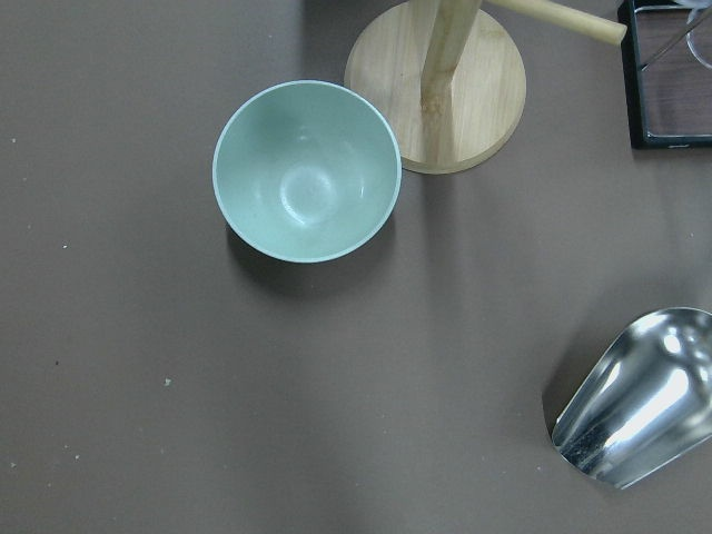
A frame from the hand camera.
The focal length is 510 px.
How far is pixel [521, 286] from me, looking through this camera? Use mm.
Answer:
414 millimetres.
How far back from the lens is pixel [25, 398]? Use mm.
Answer:
402 millimetres.
Find the distance between pixel [118, 164] and the camera. Use mm.
Answer:
426 millimetres.
From this vantage point, how far off is pixel [185, 408]? Use mm.
Answer:
401 millimetres.
Give me the depth of pixel [645, 146]. Use mm.
Answer:
425 millimetres.
How much distance separates the camera from pixel [139, 325]? Use mm.
Answer:
409 millimetres.
Judging from the image, how far is pixel [25, 398] from pixel [185, 408]? Use mm.
Answer:
127 millimetres.
